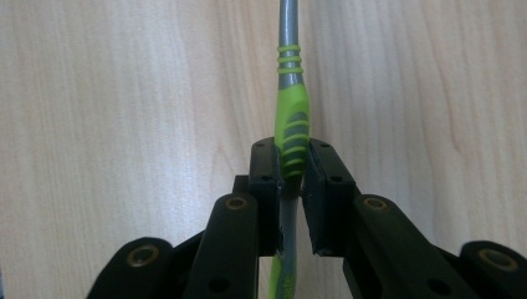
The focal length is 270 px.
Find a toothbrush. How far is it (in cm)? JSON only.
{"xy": [291, 121], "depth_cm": 9.2}
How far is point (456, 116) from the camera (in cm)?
14.8
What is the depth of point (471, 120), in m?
0.148
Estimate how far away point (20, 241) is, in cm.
14.7
